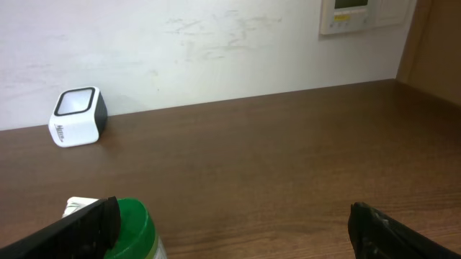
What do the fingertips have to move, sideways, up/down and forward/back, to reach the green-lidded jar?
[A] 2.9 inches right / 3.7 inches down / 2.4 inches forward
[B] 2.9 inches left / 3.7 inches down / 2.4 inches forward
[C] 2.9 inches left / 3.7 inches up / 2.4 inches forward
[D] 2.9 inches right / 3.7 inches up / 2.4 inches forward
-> [B]
